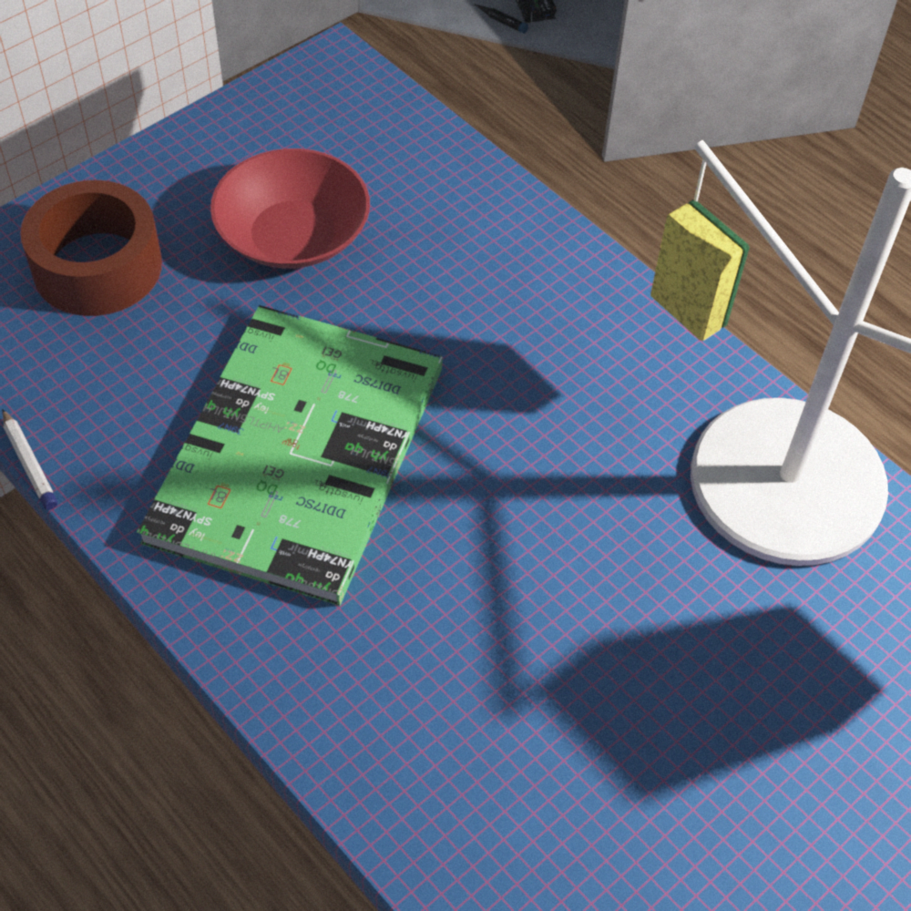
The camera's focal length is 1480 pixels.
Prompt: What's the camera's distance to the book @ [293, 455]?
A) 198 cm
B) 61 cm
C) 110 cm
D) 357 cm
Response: C

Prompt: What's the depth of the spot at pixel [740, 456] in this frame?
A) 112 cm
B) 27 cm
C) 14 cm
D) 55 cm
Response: A

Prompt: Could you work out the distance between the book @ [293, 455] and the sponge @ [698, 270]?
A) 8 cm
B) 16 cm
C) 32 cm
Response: C

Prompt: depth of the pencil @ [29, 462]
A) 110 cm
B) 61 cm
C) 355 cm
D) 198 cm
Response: A

